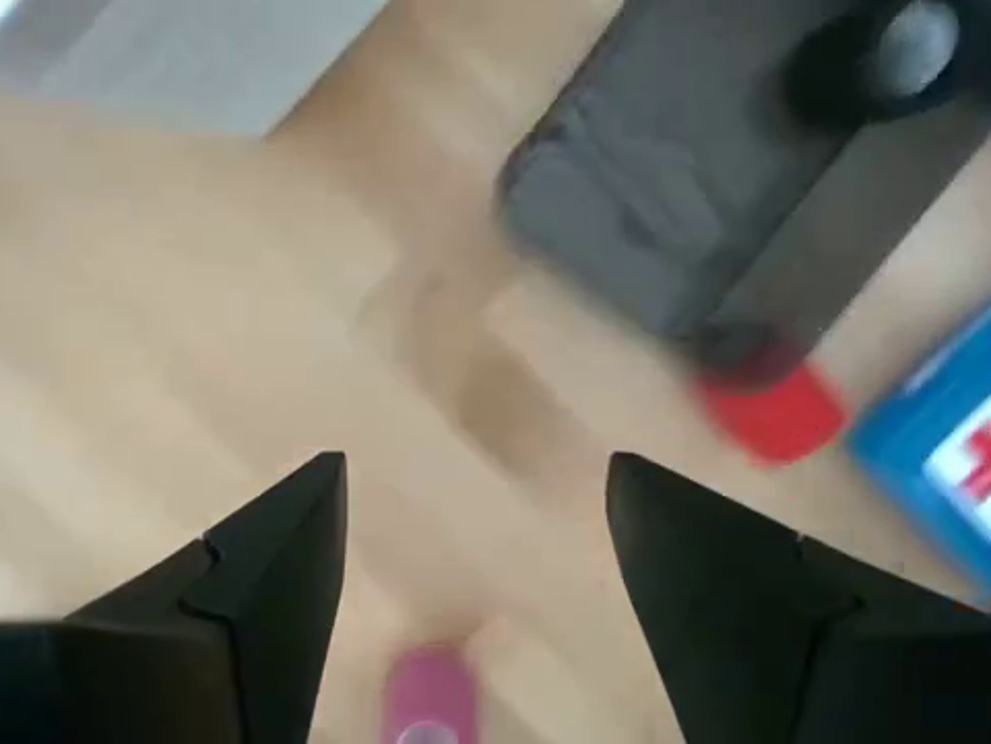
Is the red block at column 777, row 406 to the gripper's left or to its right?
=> Right, judging by the image.
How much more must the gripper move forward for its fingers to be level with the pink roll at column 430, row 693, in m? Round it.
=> 0.16 m.
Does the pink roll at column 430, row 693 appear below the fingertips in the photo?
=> Yes.
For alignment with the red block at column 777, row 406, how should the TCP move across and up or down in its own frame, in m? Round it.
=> Shift 0.15 m right and 0.07 m down.
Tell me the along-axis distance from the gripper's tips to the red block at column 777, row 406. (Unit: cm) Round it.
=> I'd say 19 cm.
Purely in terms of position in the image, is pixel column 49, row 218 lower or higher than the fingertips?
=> In the image, pixel column 49, row 218 appears higher than the fingertips.
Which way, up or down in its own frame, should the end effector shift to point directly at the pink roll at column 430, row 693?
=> It's down in the gripper's frame.
